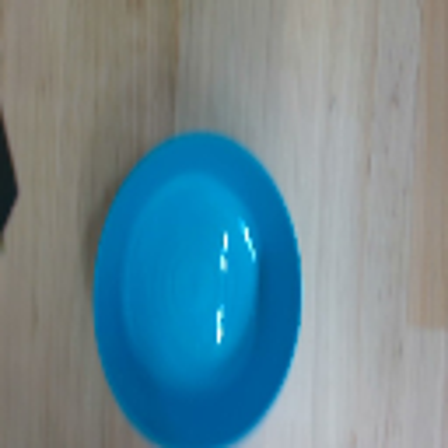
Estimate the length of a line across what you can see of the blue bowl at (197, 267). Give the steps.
Actual size ≈ 12.7 cm
Opposite edges: (96, 290), (299, 290)
Size in pixels = 299 − 96 = 203 px
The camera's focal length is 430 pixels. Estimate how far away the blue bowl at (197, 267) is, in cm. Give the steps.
Distance = focal length × actual size ÷ size in pixels = 430 × 12.7 ÷ 203 = 26.9 cm
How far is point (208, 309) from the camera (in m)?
0.28
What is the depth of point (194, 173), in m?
0.28
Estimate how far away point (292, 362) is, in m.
0.28
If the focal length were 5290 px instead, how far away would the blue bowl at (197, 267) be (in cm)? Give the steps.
Distance = focal length × actual size ÷ size in pixels = 5290 × 12.7 ÷ 203 = 331.0 cm
